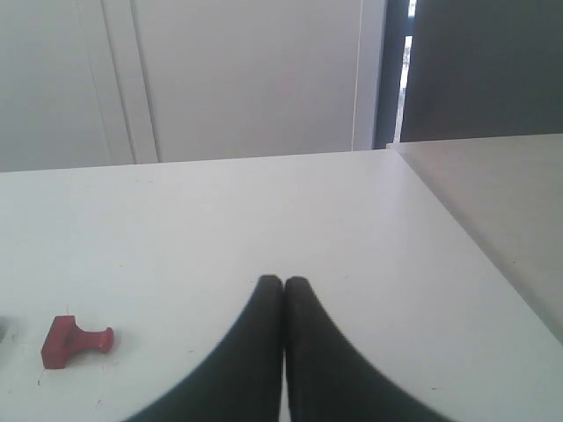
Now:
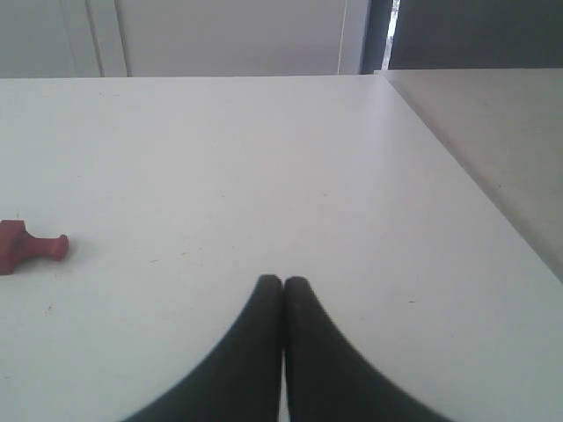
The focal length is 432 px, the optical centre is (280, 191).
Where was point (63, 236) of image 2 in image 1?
[109, 328]
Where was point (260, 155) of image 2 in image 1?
[284, 238]
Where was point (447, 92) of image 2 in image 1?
[457, 165]
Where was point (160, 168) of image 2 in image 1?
[193, 255]
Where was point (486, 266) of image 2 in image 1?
[505, 348]
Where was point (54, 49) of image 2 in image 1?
[92, 139]
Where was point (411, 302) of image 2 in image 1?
[434, 389]
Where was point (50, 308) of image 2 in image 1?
[99, 401]
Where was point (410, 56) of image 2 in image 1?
[420, 128]
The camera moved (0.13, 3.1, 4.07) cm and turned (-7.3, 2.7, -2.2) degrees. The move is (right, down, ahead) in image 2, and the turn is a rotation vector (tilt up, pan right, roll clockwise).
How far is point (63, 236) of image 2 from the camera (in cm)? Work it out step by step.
Same point in image 1: (109, 328)
Lens distortion: small
Corrected for the turn = (109, 328) rotated by (7.3, -2.7, 2.2) degrees = (87, 265)
Disparity in y = 265 - 236 = 29 px
Pixels from centre = 265 - 191 = 74 px
Depth = (focal length * move down - pixels from centre * move ahead) / disparity = (432 * 3.1 - 74 * 4.07) / 29 = (1339.2 - 301.18) / 29 = 1038.02 / 29 = 35.8 cm
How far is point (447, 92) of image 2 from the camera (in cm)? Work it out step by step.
Same point in image 1: (457, 165)
Lens distortion: small
Corrected for the turn = (457, 165) rotated by (7.3, -2.7, 2.2) degrees = (438, 116)
Disparity in y = 116 - 92 = 24 px
Pixels from centre = 116 - 191 = -75 px
Depth = (focal length * move down - pixels from centre * move ahead) / disparity = (432 * 3.1 - (-75) * 4.07) / 24 = (1339.2 - (-305.25)) / 24 = 1644.45 / 24 = 68.5 cm
